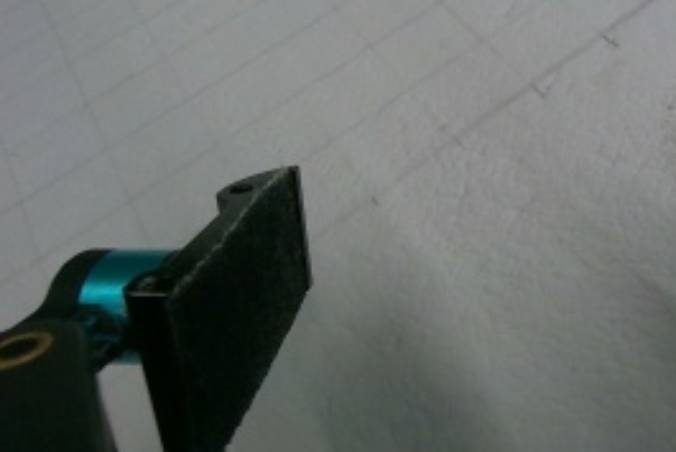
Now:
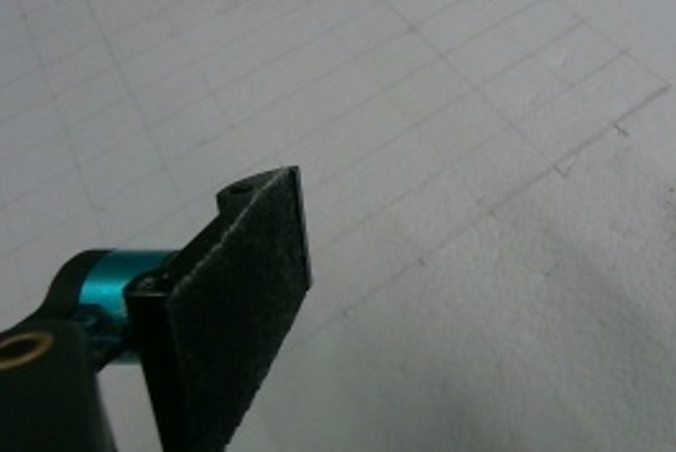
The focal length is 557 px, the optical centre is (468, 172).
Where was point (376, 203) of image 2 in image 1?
[324, 135]
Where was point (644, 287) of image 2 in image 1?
[636, 220]
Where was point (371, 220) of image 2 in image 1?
[317, 155]
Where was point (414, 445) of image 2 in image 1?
[361, 412]
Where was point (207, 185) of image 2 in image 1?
[134, 123]
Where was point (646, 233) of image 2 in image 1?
[640, 158]
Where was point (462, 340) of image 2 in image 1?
[421, 289]
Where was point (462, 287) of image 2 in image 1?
[422, 227]
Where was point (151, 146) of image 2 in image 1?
[74, 83]
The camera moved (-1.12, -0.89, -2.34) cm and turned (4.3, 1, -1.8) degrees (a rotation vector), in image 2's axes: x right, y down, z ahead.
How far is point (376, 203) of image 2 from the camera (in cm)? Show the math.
Same point in image 1: (324, 135)
Lens distortion: small
Without the rotation = (324, 135) rotated by (-4.3, -1, 1.8) degrees = (315, 172)
Parallax in x = 315 - 376 = -61 px
Pixels from centre = 315 - 468 = -153 px
Depth = (focal length * move right - pixels from centre * move ahead) / parallax = (557 * (-1.12) - (-153) * (-2.34)) / (-61) = (-623.84 - 358.02) / (-61) = -981.86 / (-61) = 16.1 cm
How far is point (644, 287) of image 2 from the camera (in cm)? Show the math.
Same point in image 1: (636, 220)
Lens distortion: small
Without the rotation = (636, 220) rotated by (-4.3, -1, 1.8) degrees = (625, 267)
Parallax in y = 267 - 287 = -20 px
Pixels from centre = 267 - 172 = 95 px
Depth = (focal length * move down - pixels from centre * move ahead) / parallax = (557 * (-0.89) - 95 * (-2.34)) / (-20) = (-495.73 - (-222.3)) / (-20) = -273.43 / (-20) = 13.7 cm
